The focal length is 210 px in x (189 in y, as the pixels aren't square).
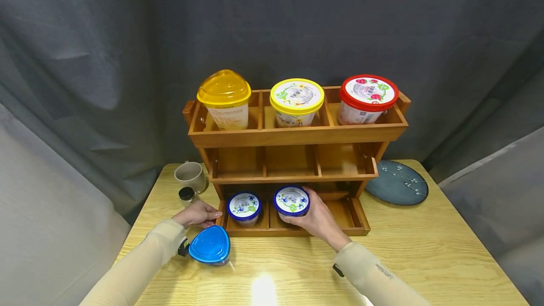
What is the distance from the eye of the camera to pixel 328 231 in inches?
17.42

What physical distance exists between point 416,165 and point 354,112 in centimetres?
55.6

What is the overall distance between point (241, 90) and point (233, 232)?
0.44 meters

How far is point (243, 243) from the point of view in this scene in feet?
1.94

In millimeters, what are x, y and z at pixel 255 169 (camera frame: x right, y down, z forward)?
(-24, 49, 544)

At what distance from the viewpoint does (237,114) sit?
15.06 inches

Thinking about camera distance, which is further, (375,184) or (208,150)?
(375,184)

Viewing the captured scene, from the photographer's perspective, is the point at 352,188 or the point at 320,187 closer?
the point at 352,188

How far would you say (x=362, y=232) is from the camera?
56.2 cm

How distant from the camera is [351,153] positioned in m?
0.54

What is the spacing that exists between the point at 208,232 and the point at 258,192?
0.21 m

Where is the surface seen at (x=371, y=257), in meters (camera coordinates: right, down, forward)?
(0.202, 0.221, 0.393)

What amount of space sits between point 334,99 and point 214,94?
250 mm

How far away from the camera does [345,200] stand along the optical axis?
2.158 ft

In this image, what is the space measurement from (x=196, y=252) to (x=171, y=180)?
374 mm

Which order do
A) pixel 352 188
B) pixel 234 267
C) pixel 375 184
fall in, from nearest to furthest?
1. pixel 234 267
2. pixel 352 188
3. pixel 375 184

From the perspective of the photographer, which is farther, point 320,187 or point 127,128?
point 320,187

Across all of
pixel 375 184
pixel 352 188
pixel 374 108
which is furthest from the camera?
pixel 375 184

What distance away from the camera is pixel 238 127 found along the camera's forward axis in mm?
420

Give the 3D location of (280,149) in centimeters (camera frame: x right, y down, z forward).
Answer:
(4.3, -0.9, 55.8)

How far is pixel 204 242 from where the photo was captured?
0.49 m

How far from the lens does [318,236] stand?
0.46 meters

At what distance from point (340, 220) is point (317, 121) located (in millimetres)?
384
